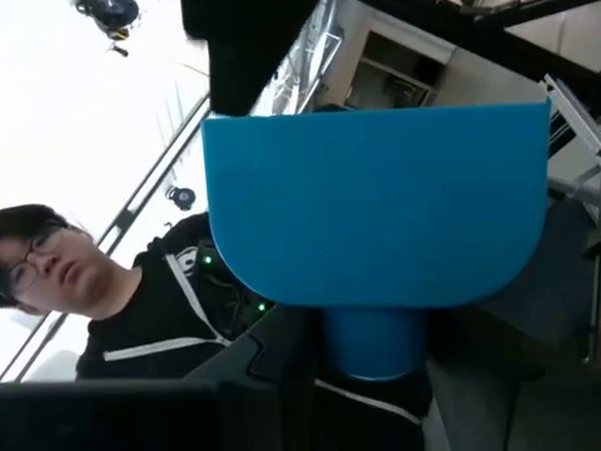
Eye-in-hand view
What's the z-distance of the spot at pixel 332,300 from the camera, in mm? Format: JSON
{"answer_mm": 75}
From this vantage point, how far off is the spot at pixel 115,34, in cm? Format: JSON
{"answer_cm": 272.9}
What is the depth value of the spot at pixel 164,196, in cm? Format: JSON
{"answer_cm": 294.1}
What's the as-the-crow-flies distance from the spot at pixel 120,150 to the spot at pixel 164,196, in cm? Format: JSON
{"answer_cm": 41.9}
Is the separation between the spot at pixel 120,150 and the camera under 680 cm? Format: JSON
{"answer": true}
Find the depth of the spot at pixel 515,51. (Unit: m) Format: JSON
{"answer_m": 0.557}
